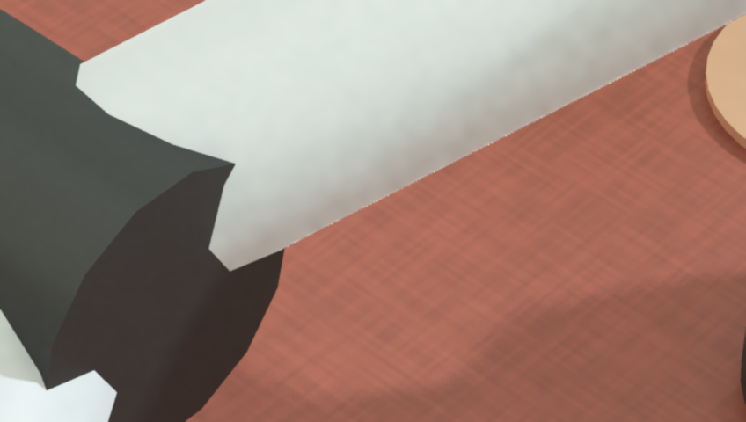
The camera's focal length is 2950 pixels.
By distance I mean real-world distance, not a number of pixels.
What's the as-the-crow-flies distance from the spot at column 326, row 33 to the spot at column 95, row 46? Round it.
Around 14 in.
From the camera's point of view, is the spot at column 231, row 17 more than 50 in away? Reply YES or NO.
NO.
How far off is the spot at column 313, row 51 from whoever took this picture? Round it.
Around 25 in.
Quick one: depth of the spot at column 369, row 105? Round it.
Around 25 in.
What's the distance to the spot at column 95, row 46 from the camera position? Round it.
Around 39 in.
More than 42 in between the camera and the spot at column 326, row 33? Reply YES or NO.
NO.
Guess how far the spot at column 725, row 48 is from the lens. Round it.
Around 39 in.
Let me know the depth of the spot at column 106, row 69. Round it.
Around 26 in.
